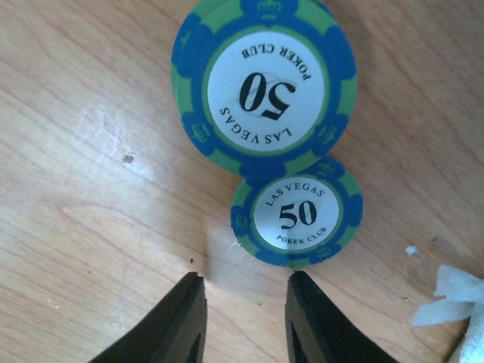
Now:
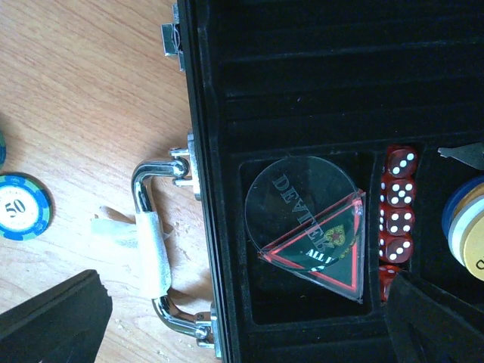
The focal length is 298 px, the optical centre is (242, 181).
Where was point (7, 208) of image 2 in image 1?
[282, 212]
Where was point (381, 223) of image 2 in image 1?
out of view
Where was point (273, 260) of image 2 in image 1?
out of view
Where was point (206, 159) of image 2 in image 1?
out of view
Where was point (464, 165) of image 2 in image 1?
out of view
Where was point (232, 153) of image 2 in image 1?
out of view
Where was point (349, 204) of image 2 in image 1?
out of view
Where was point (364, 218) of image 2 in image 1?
out of view
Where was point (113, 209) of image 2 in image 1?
[457, 247]
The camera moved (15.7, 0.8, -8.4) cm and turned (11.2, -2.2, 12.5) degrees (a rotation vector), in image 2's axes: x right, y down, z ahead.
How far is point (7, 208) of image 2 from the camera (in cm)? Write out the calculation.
In image 1: (282, 212)
Lens distortion: small
Without the rotation = (282, 212) rotated by (-11.2, 2.2, -12.5) degrees = (308, 262)
Disparity in x = 308 - 7 = 301 px
Pixels from centre = 308 - 242 = 66 px
Depth = (focal length * move right - pixels from centre * move ahead) / disparity = (298 * 15.7 - 66 * (-8.4)) / 301 = (4678.6 - (-554.4)) / 301 = 5233 / 301 = 17.4 cm
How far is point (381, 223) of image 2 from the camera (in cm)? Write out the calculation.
In image 1: out of view, so can't triangulate
Depth by eye: about 16.0 cm
